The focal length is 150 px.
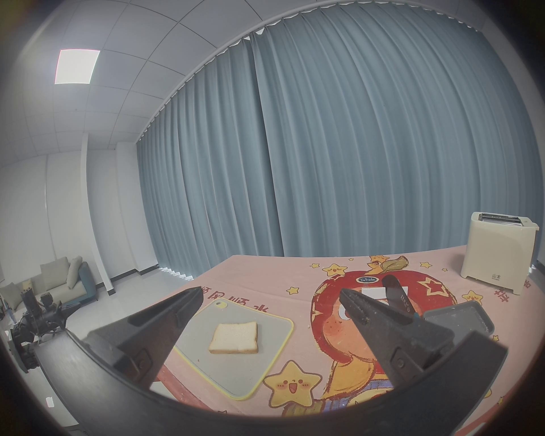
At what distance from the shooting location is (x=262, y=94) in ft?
3.192

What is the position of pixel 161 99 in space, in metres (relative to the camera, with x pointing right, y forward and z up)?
(-1.678, 1.505, 1.789)

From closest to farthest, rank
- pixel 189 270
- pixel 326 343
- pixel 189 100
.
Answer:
pixel 326 343 < pixel 189 100 < pixel 189 270

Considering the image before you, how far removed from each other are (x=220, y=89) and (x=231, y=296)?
1.752 m

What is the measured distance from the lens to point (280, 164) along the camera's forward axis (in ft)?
3.474

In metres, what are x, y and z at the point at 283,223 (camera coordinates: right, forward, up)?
(0.082, 1.115, -0.043)

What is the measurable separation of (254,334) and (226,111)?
5.258 ft

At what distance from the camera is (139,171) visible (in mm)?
2354

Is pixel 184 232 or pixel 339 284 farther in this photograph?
pixel 184 232

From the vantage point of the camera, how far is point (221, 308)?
35.1 cm

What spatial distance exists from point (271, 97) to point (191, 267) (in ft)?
7.524

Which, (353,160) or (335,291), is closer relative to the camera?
(335,291)

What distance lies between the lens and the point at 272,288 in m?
0.423

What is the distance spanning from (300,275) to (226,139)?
130.3cm

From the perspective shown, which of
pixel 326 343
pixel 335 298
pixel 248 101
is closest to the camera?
pixel 326 343

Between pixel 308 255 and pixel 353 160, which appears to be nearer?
pixel 353 160

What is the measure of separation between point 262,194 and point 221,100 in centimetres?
106.6

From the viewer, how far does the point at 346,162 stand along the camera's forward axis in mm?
874

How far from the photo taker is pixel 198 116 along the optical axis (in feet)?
4.450

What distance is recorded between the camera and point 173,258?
7.227 ft

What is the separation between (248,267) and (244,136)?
105.9 centimetres

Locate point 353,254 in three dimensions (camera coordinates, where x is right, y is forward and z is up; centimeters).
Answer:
(58.4, 97.6, -26.8)

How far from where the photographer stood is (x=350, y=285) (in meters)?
0.356
